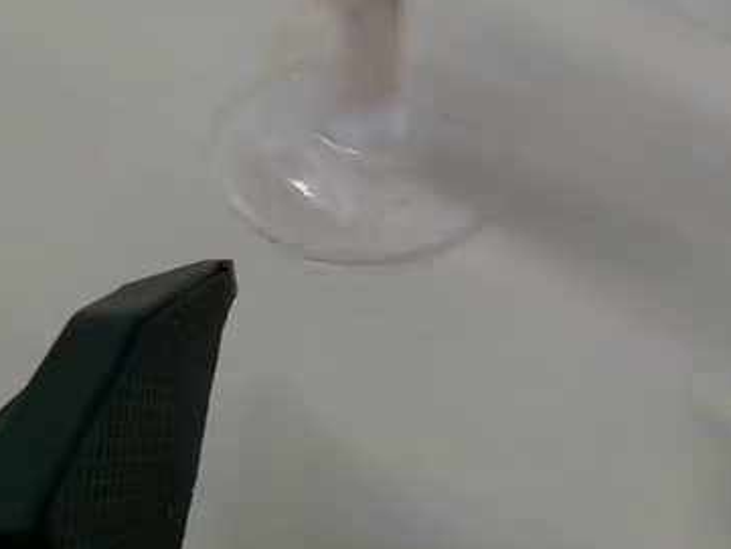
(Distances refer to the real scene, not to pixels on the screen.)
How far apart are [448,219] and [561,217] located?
26mm

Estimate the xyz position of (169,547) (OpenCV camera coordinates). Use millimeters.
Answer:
(-19, 26, 80)

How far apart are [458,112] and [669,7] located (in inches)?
3.57

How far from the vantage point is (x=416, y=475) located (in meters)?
0.121

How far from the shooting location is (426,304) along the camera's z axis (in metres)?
0.160

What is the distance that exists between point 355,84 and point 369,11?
0.097 ft

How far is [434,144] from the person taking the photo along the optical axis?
0.191 m

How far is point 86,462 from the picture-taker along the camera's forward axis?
0.064 metres

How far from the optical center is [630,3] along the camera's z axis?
0.772ft

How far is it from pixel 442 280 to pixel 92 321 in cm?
9.7

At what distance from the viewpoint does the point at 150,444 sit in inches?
2.98

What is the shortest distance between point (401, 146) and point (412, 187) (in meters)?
0.013

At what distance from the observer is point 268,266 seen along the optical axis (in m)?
0.166

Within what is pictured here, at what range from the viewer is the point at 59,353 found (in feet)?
0.241

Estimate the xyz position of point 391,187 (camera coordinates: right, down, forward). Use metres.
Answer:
(0.007, -0.020, 0.183)

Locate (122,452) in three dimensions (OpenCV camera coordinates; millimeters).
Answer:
(-20, 15, 69)

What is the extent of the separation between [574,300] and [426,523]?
2.56 inches

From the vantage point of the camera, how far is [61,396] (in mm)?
68
